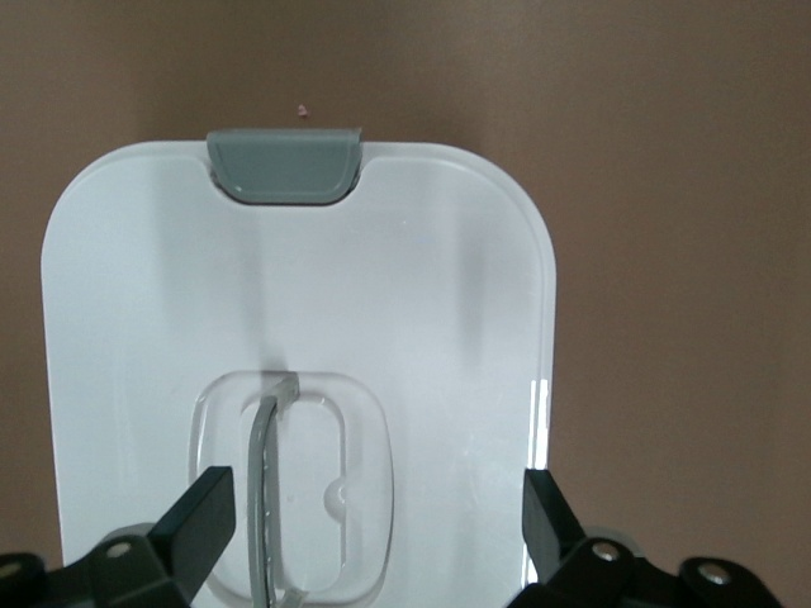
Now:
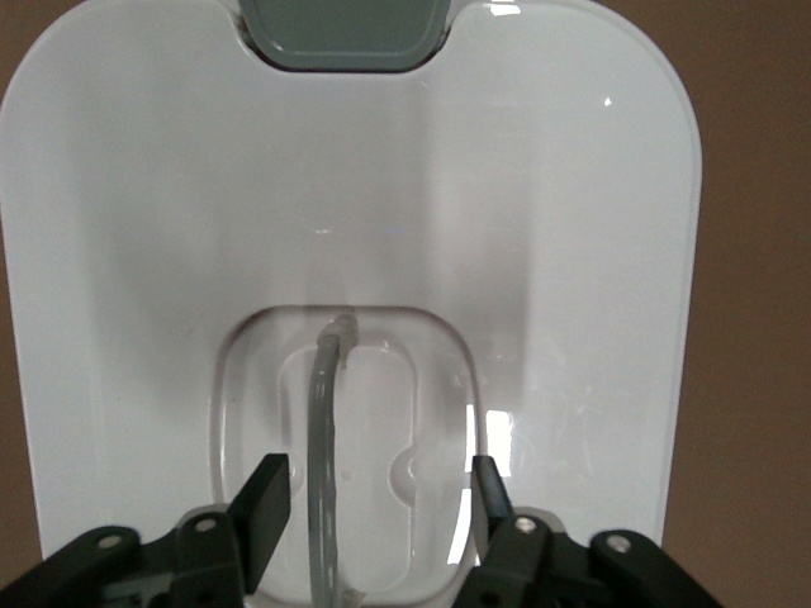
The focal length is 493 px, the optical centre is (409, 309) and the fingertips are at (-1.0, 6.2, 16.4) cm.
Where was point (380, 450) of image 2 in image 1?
[316, 479]
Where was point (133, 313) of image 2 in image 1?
[134, 374]
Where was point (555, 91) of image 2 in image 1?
[438, 217]
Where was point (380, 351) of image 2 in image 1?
[315, 405]
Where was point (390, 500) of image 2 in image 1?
[325, 519]
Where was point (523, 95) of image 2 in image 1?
[415, 221]
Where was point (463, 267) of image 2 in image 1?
[374, 344]
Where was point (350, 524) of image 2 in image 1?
[293, 537]
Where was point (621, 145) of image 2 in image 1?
[488, 254]
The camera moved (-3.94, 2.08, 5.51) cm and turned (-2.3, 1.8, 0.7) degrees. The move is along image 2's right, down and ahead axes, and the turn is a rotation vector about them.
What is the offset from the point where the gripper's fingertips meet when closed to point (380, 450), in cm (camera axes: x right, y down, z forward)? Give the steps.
Same point in image 1: (316, 479)
Lens distortion: small
With the camera's turn undone = (316, 479) rotated by (2.3, -1.8, -0.7) degrees = (303, 459)
Disparity in x = 303 - 380 = -77 px
Pixels from centre = 303 - 409 = -106 px
Depth = (focal length * move right - pixels from centre * move ahead) / disparity = (493 * (-3.94) - (-106) * 5.51) / (-77) = (-1942.42 - (-584.06)) / (-77) = -1358.36 / (-77) = 17.6 cm
Right of the camera = (x - centre x) * depth / focal length = (380 - 409) * 17.6 / 493 = -1.0 cm
Down from the camera = (y - centre y) * depth / focal length = (450 - 309) * 17.6 / 493 = 5.0 cm
Offset = (right, down, depth) - fingertips = (-1.0, 5.0, 17.6) - (-1.0, 6.2, 16.4) = (0.0, -1.2, 1.2) cm
Between the fingers? maybe
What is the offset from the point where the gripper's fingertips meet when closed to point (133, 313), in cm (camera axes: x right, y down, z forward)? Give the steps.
Same point in image 1: (134, 374)
Lens distortion: small
With the camera's turn undone = (134, 374) rotated by (2.3, -1.8, -0.7) degrees = (115, 358)
Disparity in y = 358 - 313 = 45 px
Pixels from centre = 358 - 309 = 49 px
Depth = (focal length * move down - pixels from centre * move ahead) / disparity = (493 * 2.08 - 49 * 5.51) / 45 = (1025.44 - 269.99) / 45 = 755.45 / 45 = 16.8 cm
Right of the camera = (x - centre x) * depth / focal length = (133 - 409) * 16.8 / 493 = -9.4 cm
Down from the camera = (y - centre y) * depth / focal length = (313 - 309) * 16.8 / 493 = 0.1 cm
Offset = (right, down, depth) - fingertips = (-9.4, 0.1, 16.8) - (-1.0, 6.2, 16.4) = (-8.4, -6.1, 0.4) cm
Between the fingers? no
